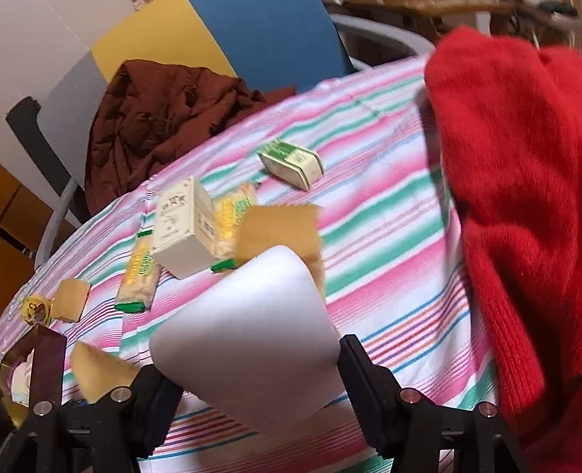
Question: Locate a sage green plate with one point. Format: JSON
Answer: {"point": null}

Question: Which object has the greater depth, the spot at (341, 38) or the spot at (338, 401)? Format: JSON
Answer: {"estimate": "spot at (341, 38)"}

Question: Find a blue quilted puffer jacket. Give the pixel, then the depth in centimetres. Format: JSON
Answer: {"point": null, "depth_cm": null}

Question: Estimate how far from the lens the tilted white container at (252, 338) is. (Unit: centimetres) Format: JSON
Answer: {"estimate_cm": 8.4}

